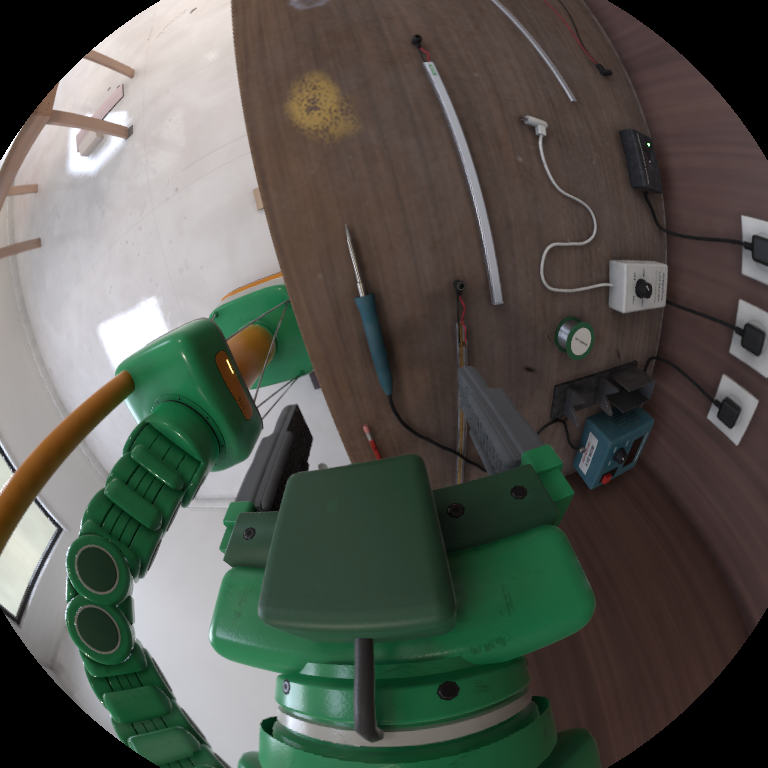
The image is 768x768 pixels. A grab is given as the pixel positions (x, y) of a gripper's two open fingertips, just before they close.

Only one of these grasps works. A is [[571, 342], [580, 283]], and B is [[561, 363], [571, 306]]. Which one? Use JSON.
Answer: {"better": "B", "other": "finger_hits_object"}

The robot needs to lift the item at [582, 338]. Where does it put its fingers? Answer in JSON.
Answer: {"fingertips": [[559, 359], [581, 311]]}

